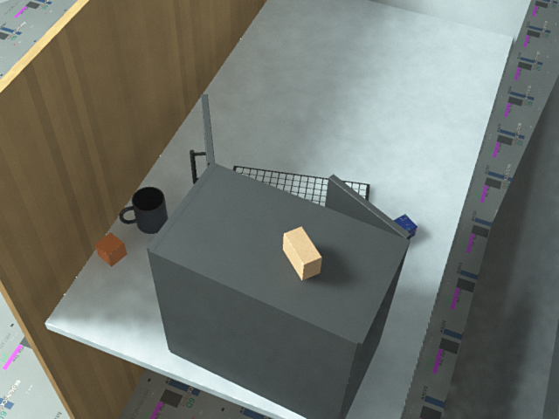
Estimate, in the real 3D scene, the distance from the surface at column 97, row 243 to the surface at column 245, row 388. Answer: Around 49 centimetres
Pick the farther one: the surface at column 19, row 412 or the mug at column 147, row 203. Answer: The surface at column 19, row 412
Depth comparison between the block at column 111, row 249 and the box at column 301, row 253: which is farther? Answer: The block
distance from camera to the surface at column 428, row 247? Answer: Around 169 centimetres
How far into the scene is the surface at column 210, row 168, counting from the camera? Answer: Around 132 centimetres
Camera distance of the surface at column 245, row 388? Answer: Around 145 centimetres
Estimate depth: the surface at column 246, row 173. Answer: Around 180 centimetres
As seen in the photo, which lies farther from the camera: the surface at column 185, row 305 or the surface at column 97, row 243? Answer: The surface at column 97, row 243
